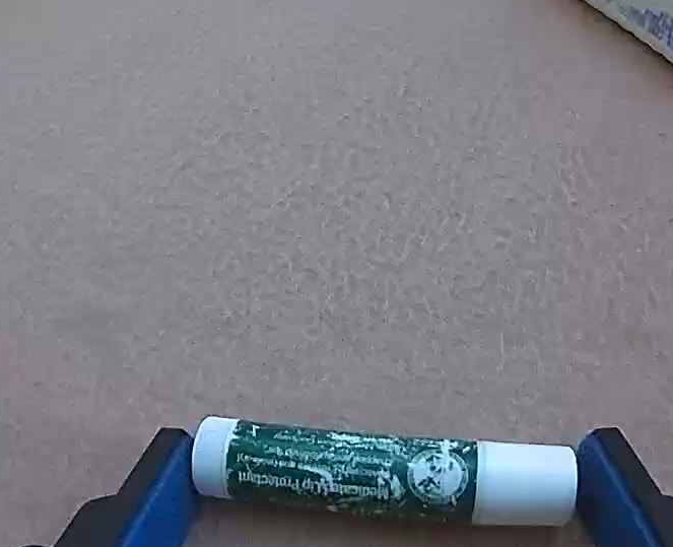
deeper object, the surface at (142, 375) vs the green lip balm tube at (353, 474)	surface at (142, 375)
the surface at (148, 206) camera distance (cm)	16
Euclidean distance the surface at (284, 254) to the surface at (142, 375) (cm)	4
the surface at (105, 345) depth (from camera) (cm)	14
